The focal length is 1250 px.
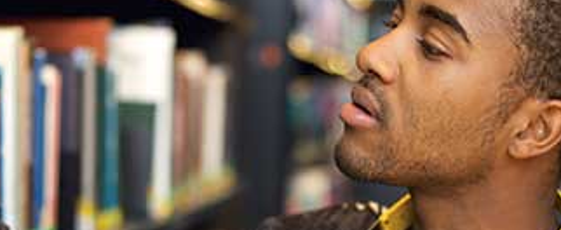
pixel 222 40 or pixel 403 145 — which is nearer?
pixel 403 145

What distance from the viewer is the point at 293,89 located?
4.63 meters

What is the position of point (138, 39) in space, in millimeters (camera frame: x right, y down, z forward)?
(-248, -132, 2192)

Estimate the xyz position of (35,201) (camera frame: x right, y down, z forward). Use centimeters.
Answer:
(-33, 11, 166)

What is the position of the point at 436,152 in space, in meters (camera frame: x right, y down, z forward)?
(0.17, 0.04, 1.35)

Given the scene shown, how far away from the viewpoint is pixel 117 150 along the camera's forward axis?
2043mm

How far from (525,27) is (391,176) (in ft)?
0.71

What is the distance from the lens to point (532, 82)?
1365 millimetres

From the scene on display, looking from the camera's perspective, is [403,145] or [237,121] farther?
[237,121]

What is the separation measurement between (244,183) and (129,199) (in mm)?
963

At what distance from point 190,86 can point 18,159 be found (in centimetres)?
101

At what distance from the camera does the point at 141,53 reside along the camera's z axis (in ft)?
7.21

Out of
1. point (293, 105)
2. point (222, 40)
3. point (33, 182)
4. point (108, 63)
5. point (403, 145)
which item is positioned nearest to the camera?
point (403, 145)

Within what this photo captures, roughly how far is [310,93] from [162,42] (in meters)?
3.05

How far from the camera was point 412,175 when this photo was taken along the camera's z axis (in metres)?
1.36

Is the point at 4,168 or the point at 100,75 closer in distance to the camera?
the point at 4,168

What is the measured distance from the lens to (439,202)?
4.61ft

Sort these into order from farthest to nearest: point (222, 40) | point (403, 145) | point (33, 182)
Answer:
point (222, 40) > point (33, 182) > point (403, 145)

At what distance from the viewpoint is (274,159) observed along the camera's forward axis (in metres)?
3.12

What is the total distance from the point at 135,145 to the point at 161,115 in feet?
0.40

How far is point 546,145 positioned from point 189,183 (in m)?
1.25

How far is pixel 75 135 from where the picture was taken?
5.91 ft

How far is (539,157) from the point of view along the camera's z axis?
142 cm
